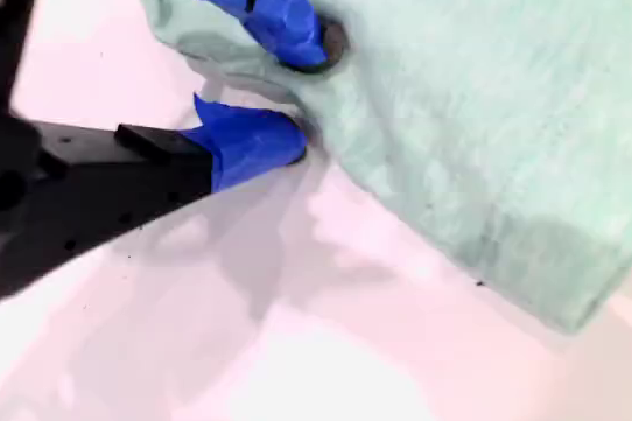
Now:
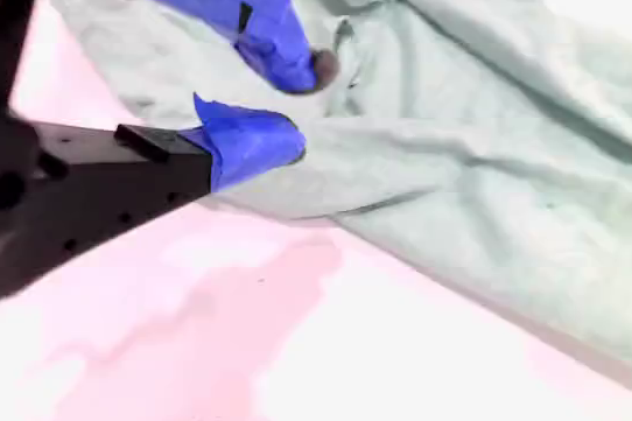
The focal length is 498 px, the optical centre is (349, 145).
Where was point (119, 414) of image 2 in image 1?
[89, 268]
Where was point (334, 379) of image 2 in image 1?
[333, 193]
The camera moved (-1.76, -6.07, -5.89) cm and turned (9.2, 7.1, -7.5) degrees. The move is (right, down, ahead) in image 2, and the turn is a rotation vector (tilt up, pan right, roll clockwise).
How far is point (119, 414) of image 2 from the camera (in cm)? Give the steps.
Same point in image 1: (89, 268)
Lens distortion: too large to triangulate
Estimated depth ≈ 20.0 cm
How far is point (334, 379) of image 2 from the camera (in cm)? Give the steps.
Same point in image 1: (333, 193)
Lens distortion: too large to triangulate
Estimated depth ≈ 18.4 cm
